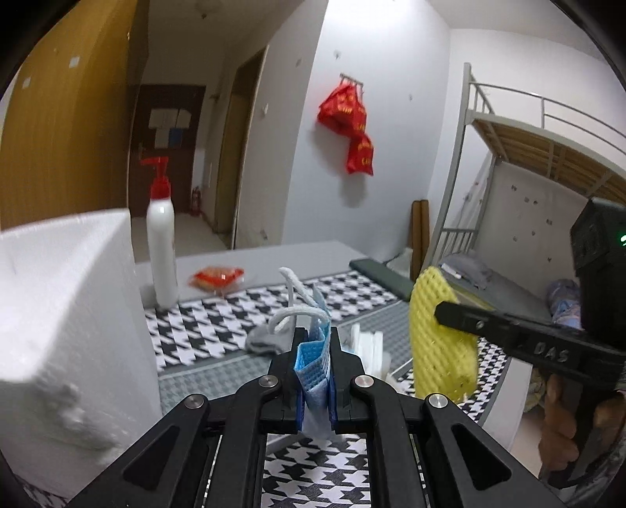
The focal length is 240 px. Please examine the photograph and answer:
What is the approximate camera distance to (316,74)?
104.4 centimetres

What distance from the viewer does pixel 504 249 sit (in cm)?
164.9

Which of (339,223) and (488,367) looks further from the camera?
(339,223)

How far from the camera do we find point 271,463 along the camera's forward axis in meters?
0.146

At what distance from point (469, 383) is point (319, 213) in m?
1.479

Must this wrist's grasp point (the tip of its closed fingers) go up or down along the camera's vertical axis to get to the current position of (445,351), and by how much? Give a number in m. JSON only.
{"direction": "down", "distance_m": 0.021}

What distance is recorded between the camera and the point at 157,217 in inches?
9.36

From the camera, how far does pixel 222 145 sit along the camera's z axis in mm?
2269

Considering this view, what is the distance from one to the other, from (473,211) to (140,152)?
4162 mm

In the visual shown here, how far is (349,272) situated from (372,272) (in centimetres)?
4.9

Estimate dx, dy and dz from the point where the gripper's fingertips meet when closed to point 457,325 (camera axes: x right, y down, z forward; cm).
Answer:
(10.0, 0.3, 1.5)

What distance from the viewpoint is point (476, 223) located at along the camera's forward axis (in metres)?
1.817

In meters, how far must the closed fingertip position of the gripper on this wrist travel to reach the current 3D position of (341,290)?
0.302

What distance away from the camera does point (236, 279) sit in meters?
0.365

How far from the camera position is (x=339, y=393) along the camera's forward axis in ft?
0.248

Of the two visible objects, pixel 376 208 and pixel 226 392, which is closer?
pixel 226 392

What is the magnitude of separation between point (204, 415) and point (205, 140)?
388.5cm

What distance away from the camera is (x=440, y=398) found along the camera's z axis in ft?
0.215

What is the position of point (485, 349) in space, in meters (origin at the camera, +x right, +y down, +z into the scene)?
(0.292, 0.132, 0.321)

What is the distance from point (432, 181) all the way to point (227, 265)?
93.44 inches

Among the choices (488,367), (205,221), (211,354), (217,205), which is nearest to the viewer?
(211,354)

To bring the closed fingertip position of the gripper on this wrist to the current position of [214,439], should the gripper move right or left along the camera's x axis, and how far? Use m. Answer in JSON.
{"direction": "left", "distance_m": 0.033}

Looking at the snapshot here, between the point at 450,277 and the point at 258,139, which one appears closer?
the point at 450,277

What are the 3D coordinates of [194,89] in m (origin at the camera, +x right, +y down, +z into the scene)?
(-1.760, -2.676, 2.428)

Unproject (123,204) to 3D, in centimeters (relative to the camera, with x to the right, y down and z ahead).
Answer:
(-250.7, -88.3, 231.5)

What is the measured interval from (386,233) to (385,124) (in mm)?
949

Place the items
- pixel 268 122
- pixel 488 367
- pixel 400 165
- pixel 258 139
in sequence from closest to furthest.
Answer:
pixel 488 367 → pixel 268 122 → pixel 258 139 → pixel 400 165
